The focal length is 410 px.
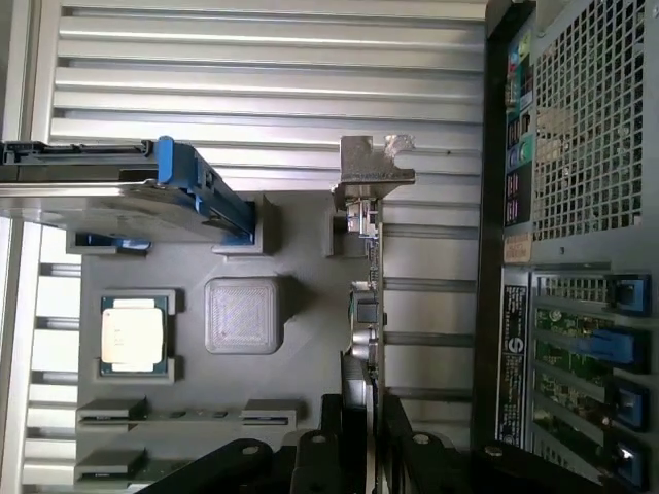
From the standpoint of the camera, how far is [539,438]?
257 mm

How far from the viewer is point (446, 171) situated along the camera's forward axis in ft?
0.99

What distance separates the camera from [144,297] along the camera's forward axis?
28.2 cm

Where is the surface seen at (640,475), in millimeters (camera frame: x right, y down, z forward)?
(112, 80, 144)

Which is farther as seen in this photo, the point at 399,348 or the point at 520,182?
the point at 399,348

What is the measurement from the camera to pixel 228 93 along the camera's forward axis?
12.13 inches

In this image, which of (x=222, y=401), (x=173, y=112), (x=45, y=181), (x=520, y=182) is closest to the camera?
(x=45, y=181)

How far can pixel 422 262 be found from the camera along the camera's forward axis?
0.30m

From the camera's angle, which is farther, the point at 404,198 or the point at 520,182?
the point at 404,198

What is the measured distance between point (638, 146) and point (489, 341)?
158 mm

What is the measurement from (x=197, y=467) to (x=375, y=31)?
1.037ft

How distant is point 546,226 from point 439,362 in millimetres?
124

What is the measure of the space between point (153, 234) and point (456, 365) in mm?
227

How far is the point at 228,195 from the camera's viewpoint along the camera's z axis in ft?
0.66

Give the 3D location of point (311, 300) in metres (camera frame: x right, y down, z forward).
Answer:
(-0.012, 0.035, 0.292)

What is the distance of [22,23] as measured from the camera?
31.2cm

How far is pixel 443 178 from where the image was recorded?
0.30 metres

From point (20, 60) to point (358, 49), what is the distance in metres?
0.26

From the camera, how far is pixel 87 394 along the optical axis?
28.8cm

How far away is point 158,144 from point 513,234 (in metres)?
0.22

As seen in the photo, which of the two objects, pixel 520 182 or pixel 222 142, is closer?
pixel 520 182

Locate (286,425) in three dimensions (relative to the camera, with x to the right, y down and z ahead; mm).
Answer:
(-27, 114, 264)

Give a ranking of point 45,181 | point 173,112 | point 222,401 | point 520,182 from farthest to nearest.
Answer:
point 173,112 > point 222,401 > point 520,182 > point 45,181
